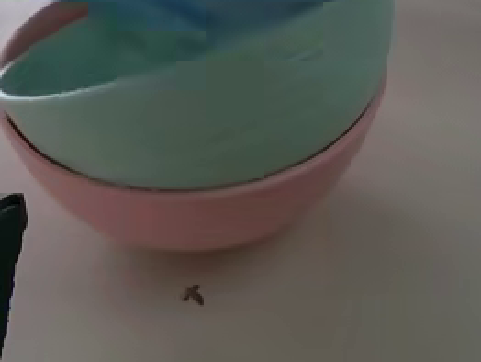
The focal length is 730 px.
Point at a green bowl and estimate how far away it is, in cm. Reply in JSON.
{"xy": [142, 111], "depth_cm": 17.6}
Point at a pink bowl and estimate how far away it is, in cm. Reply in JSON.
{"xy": [235, 214], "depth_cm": 19.7}
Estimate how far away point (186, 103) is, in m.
0.175
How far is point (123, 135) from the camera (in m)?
0.181
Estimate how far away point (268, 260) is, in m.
0.238
